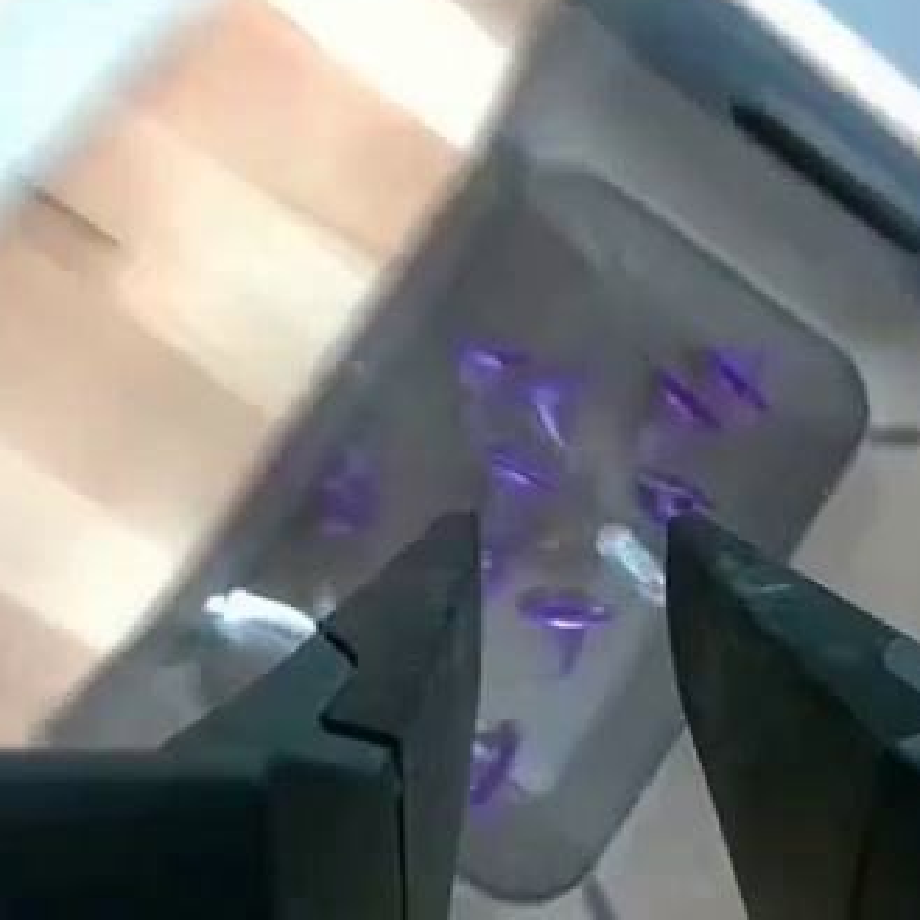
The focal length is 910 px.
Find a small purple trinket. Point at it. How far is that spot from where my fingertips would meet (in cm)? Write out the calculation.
Where the fingertips would meet: pixel (597, 565), depth: about 10.9 cm
Small purple trinket: pixel (499, 739), depth: about 23.7 cm
Ahead = object depth - fingertip depth = 23.7 - 10.9 = 12.8 cm
Right of the fingertips: about -1.3 cm
Down from the fingertips: about 6.7 cm
Straight-line distance = sqrt(ahead^2 + right^2 + down^2) = sqrt(12.8^2 + (-1.3)^2 + 6.7^2) = 14.5 cm
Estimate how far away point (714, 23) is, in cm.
17.3
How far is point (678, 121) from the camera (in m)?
0.251
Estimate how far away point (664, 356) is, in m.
0.244
